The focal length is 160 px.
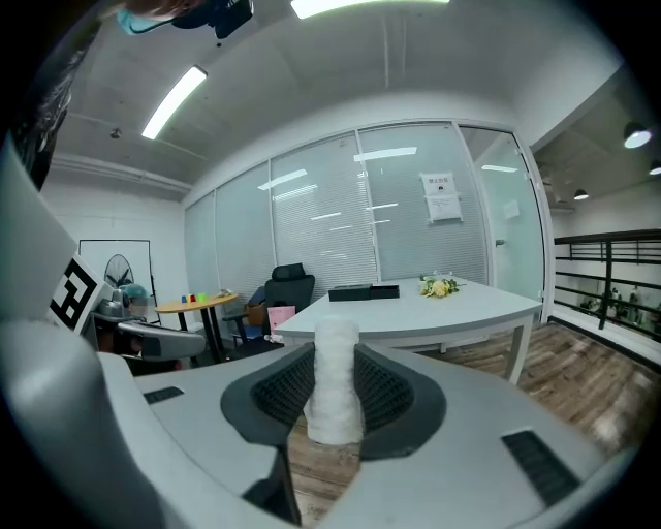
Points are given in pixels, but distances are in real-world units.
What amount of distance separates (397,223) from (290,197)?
1.20 m

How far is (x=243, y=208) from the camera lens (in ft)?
6.23

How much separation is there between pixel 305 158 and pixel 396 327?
6.414ft

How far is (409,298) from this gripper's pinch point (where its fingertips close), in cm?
78.7

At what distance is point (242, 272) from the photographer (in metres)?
1.94

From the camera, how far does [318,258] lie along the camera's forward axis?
1627mm

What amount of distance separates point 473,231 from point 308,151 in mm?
2005

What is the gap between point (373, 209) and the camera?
145.9 cm

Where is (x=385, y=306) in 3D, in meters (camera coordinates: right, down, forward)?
(0.247, 0.186, 0.702)

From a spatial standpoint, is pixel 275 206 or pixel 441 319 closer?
pixel 441 319

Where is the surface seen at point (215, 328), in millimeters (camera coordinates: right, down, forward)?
(-1613, 842, 1768)

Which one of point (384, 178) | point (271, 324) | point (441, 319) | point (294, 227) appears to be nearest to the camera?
point (441, 319)

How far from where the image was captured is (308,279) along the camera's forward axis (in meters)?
1.53

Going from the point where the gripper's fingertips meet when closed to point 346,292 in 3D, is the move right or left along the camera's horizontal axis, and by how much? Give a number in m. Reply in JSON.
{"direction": "right", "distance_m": 0.085}

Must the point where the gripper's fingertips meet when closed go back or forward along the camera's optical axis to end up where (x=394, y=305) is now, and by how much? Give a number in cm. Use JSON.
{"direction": "forward", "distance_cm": 58.8}

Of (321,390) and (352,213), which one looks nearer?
(321,390)

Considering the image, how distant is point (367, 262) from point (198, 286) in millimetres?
2871

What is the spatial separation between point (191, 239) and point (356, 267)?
3.03 m

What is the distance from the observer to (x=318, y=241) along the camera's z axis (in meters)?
1.62

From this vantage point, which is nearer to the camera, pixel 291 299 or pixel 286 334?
pixel 286 334

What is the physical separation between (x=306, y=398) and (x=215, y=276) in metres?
2.74

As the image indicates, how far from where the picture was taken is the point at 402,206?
4.535ft

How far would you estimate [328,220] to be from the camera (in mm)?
1580

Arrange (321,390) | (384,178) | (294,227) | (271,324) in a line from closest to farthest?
(321,390)
(271,324)
(384,178)
(294,227)

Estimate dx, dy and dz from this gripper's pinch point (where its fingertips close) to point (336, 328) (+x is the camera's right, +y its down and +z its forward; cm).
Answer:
(0.9, -0.7, 0.6)

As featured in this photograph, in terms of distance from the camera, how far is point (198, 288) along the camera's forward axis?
7.518ft

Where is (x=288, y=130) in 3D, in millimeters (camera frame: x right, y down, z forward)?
(-599, -1834, 1676)
